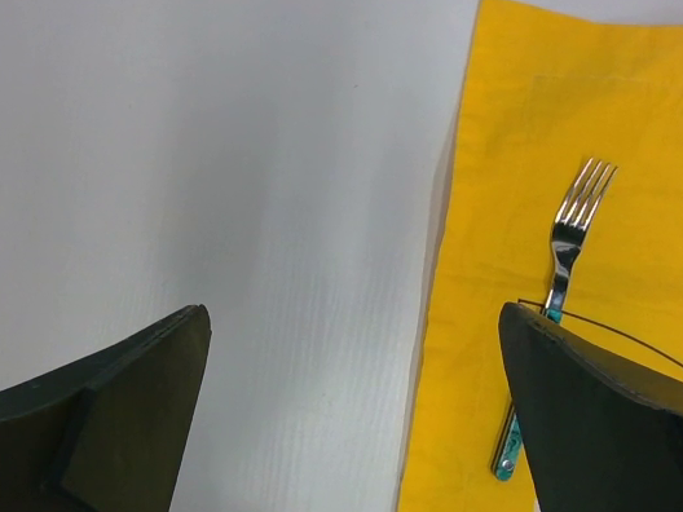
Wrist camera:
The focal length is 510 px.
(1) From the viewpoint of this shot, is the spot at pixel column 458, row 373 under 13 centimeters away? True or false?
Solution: False
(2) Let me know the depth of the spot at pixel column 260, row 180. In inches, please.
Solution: 12.4 inches
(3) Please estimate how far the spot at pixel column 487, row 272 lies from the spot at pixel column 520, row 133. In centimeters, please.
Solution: 9.3 centimeters
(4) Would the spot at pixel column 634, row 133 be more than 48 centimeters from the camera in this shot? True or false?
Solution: False
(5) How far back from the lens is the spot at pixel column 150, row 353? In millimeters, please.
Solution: 110 millimeters
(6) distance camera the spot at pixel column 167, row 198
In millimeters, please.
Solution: 310 millimeters
